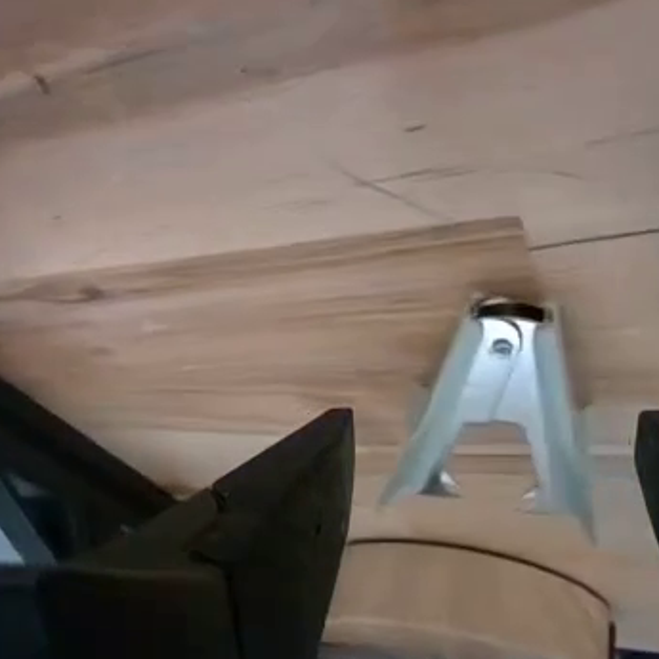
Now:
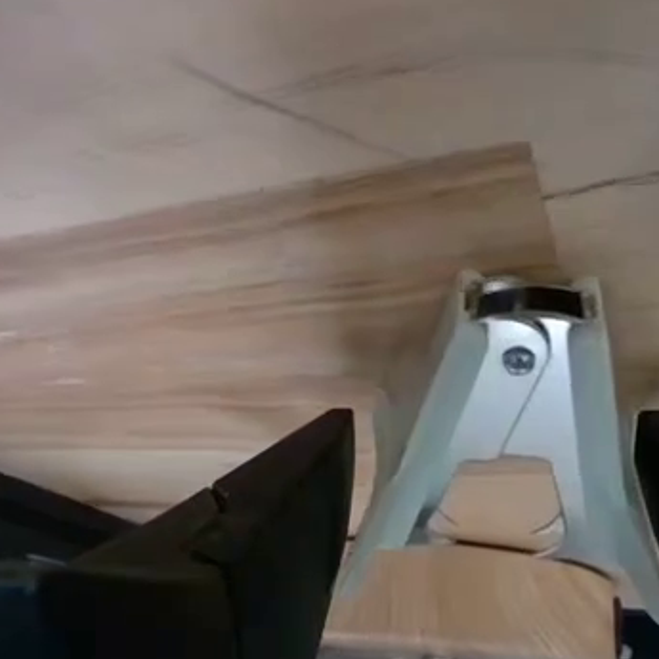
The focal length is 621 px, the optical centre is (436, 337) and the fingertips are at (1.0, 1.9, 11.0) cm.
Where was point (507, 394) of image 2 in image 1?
[494, 373]
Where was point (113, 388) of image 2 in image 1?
[223, 376]
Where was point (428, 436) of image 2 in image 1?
[441, 405]
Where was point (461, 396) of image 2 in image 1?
[463, 375]
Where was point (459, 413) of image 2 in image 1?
[461, 388]
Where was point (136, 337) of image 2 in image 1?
[252, 333]
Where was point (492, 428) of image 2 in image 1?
[484, 399]
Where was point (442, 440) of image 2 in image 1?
[450, 409]
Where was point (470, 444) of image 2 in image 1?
[469, 411]
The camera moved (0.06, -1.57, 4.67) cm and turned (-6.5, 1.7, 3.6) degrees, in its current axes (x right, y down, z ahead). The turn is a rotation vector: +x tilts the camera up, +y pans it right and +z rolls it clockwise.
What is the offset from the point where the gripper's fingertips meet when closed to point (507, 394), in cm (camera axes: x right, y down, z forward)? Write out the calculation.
Same point in image 1: (494, 373)
Lens distortion: small
Corrected for the turn = (494, 373) rotated by (6.5, -1.7, -3.6) degrees = (475, 299)
Parallax in y = 299 - 394 = -95 px
Pixels from centre = 299 - 337 = -38 px
Depth = (focal length × move down - pixels from centre × move ahead) / parallax = (621 × (-1.57) - (-38) × 4.67) / (-95) = (-974.97 - (-177.46)) / (-95) = -797.51 / (-95) = 8.4 cm
Right of the camera = (x - centre x) × depth / focal length = (507 - 436) × 8.4 / 621 = 1.0 cm
Down from the camera = (y - centre y) × depth / focal length = (394 - 337) × 8.4 / 621 = 0.8 cm
Offset = (right, down, depth) - fingertips = (1.0, 0.8, 8.4) - (1.0, 1.9, 11.0) = (0.0, -1.1, -2.6) cm
Between the fingers? no
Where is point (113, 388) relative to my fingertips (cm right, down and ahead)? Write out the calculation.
Same point in image 1: (223, 376)
Lens distortion: small
Corrected for the turn = (223, 376) rotated by (6.5, -1.7, -3.6) degrees = (203, 320)
Parallax in x = 203 - 113 = 90 px
Pixels from centre = 203 - 436 = -233 px
Depth = (focal length × move right - pixels from centre × move ahead) / parallax = (621 × 0.06 - (-233) × 4.67) / 90 = (37.26 - (-1088.11)) / 90 = 1125.37 / 90 = 12.5 cm
Right of the camera = (x - centre x) × depth / focal length = (113 - 436) × 12.5 / 621 = -6.5 cm
Down from the camera = (y - centre y) × depth / focal length = (388 - 337) × 12.5 / 621 = 1.0 cm
Offset = (right, down, depth) - fingertips = (-6.5, 1.0, 12.5) - (1.0, 1.9, 11.0) = (-7.5, -0.9, 1.5) cm
Between the fingers? no
